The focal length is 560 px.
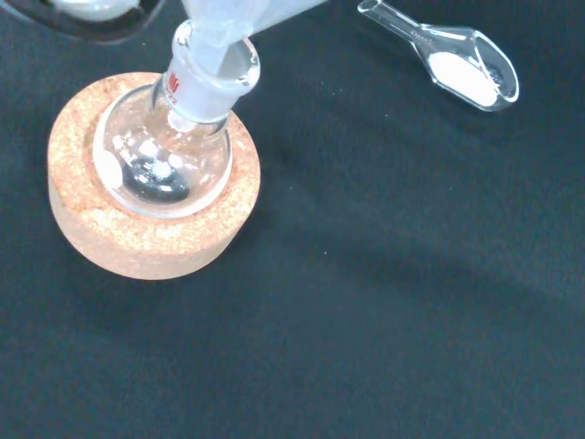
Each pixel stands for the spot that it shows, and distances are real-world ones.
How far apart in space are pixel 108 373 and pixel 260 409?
0.06 m

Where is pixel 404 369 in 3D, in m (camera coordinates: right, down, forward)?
(0.049, 0.066, 0.250)

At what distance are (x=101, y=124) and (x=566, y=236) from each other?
25.8cm

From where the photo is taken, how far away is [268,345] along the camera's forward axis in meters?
0.23

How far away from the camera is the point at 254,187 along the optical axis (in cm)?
22.2

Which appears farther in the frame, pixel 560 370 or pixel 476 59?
pixel 476 59

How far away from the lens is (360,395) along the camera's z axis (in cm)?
23.8

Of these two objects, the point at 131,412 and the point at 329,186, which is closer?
the point at 131,412

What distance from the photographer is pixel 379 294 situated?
26.1cm

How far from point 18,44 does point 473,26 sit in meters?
0.27

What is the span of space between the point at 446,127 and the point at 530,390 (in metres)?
0.15

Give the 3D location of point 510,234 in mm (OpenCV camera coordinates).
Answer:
(117, 8, 306)

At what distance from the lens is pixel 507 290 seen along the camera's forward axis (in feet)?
0.95

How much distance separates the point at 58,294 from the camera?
0.21m

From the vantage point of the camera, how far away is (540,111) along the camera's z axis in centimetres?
35.7

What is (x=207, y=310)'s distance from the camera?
8.94 inches

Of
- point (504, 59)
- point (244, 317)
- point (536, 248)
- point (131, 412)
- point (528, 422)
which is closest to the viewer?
point (131, 412)

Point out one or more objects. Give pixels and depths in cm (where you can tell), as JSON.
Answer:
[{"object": "cork ring", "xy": [138, 238]}, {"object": "flask", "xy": [170, 155], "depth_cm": 19.1}]
